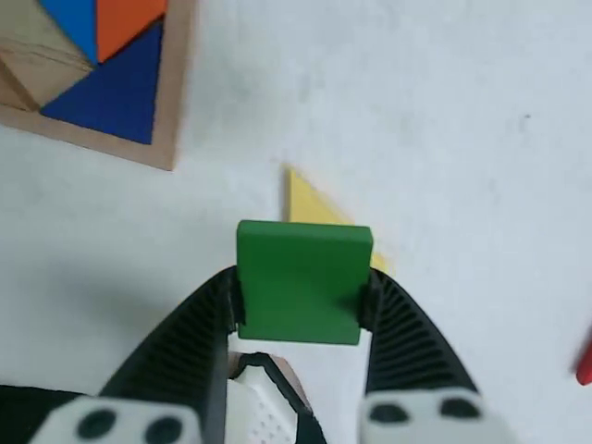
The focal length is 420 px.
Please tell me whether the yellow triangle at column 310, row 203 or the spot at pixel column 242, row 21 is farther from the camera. yellow triangle at column 310, row 203
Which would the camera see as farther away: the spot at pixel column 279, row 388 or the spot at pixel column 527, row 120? spot at pixel column 279, row 388
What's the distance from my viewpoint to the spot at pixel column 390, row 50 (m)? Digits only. 0.161
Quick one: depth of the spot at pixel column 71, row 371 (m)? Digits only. 0.257
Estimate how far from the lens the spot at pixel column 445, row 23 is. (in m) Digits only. 0.156
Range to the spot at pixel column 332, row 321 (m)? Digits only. 0.131
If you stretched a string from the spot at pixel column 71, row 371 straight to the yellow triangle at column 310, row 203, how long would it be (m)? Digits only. 0.189
